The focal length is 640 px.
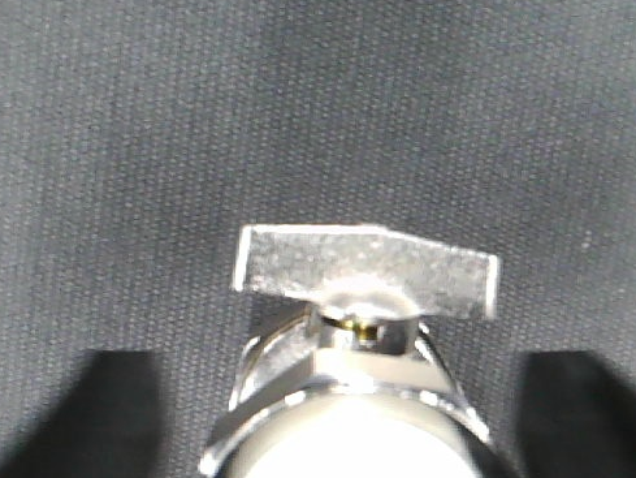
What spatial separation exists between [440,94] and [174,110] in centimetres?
7.2

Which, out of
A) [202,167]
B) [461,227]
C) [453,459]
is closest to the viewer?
[453,459]

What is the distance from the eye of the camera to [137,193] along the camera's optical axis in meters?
0.18

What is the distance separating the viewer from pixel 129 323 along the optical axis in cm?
16.9

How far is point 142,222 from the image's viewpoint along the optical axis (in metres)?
0.18

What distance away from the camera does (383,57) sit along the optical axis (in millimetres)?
170

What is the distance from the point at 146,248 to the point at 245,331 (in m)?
0.04

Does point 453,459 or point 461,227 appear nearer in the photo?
point 453,459

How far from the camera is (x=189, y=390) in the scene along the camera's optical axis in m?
0.15

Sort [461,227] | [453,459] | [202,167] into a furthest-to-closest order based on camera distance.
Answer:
1. [202,167]
2. [461,227]
3. [453,459]

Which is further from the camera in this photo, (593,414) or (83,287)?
(83,287)

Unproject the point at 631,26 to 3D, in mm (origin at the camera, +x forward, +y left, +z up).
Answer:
(165, -82, 55)

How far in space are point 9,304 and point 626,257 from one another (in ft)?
0.53

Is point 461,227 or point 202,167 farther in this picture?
point 202,167

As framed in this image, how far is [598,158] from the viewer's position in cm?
16.1

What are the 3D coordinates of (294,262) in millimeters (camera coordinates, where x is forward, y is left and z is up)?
(104, 4, -4)

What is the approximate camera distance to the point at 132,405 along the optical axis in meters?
0.10

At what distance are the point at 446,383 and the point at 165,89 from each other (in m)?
0.12

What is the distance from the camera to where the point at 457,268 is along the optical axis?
0.10 metres

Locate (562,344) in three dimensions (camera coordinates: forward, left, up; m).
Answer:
(0.160, -0.061, -0.026)

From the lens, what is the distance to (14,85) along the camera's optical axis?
175mm

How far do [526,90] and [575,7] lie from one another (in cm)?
2.6

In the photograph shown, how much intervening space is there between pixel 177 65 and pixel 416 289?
4.22 inches
